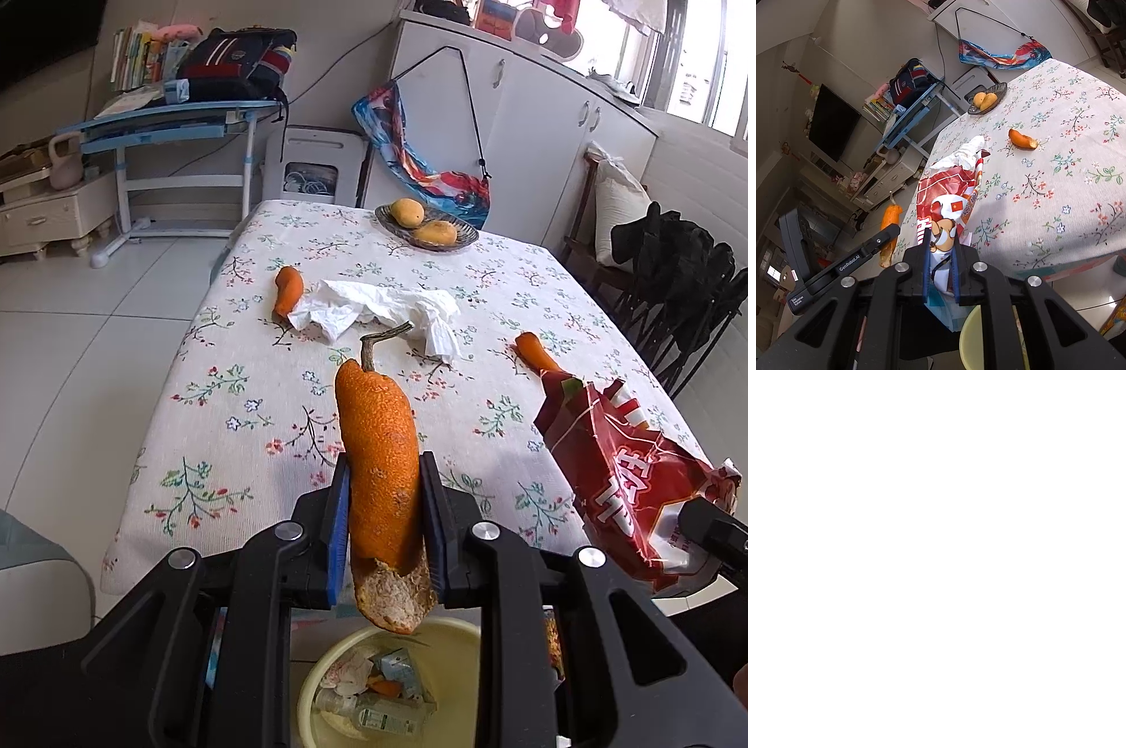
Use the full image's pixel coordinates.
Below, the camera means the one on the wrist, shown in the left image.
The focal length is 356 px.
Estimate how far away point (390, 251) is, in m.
0.416
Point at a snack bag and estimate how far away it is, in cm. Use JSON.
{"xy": [621, 471], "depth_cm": 12.8}
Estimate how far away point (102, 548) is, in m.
0.428
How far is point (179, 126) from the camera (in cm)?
74.2
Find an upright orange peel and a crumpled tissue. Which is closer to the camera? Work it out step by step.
Upright orange peel: pixel (376, 449), depth: about 10.8 cm
Crumpled tissue: pixel (383, 307), depth: about 28.7 cm
Comparison: 10.8 < 28.7
Closer: upright orange peel
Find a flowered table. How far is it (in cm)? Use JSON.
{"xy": [245, 436], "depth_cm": 19.1}
